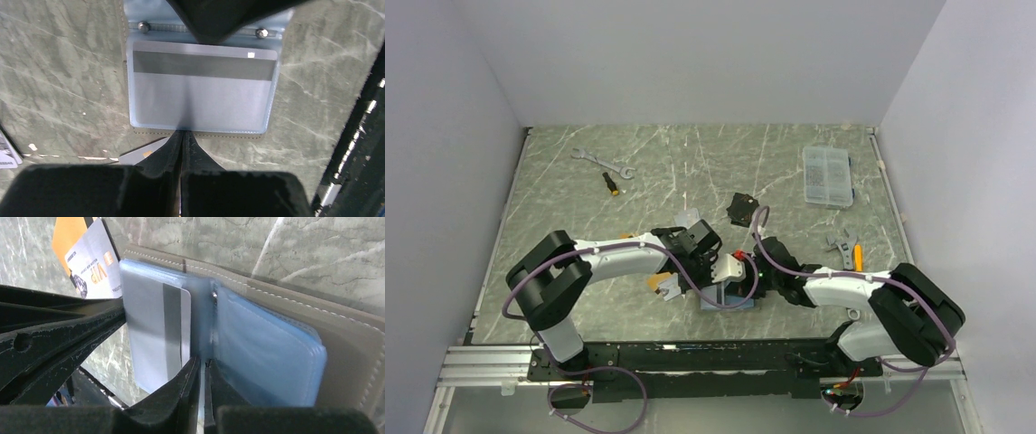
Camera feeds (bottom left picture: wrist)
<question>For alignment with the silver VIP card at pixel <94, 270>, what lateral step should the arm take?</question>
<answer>8.8 centimetres to the left</answer>
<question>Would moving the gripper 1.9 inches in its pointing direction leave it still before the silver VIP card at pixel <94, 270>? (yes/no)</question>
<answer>yes</answer>
